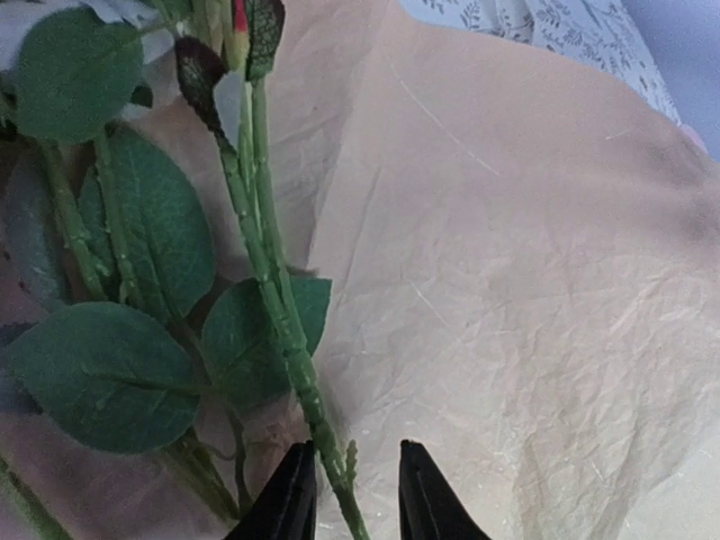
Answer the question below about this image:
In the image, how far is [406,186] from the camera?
13.0 centimetres

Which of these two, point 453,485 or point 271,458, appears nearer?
point 271,458

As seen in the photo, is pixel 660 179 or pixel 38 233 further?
pixel 660 179

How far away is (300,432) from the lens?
0.340ft

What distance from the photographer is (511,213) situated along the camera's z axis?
0.137 meters

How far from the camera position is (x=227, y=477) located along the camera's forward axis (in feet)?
0.304

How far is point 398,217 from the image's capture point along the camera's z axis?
12.7 centimetres

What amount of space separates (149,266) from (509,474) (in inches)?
5.65

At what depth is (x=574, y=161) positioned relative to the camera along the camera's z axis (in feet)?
0.426

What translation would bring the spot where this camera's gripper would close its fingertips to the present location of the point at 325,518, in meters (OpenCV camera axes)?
(-0.010, 0.028, 0.009)

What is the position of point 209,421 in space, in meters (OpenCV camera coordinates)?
(-0.038, 0.040, 0.089)

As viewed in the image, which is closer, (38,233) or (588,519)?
(38,233)

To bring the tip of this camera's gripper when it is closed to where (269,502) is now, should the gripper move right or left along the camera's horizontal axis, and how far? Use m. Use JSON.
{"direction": "left", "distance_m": 0.018}

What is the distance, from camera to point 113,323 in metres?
0.068

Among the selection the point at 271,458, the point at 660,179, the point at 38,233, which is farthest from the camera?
the point at 660,179

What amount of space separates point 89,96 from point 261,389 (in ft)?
0.273

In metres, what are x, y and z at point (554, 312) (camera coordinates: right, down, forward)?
(0.073, 0.018, 0.129)

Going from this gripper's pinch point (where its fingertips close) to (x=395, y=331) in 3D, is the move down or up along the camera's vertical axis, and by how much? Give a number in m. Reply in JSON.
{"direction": "up", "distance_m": 0.030}

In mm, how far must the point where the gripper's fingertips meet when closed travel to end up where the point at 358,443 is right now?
18

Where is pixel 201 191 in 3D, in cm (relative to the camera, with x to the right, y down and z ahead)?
(-4.5, -2.1, 10.3)

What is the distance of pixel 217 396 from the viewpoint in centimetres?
8.8

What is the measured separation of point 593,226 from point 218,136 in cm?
13.0

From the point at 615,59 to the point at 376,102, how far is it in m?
0.285

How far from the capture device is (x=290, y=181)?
0.114 metres

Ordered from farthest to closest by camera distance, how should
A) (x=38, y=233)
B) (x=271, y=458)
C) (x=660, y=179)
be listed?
(x=660, y=179) → (x=271, y=458) → (x=38, y=233)

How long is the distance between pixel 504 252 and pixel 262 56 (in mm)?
105

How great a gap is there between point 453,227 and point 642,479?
0.130 metres
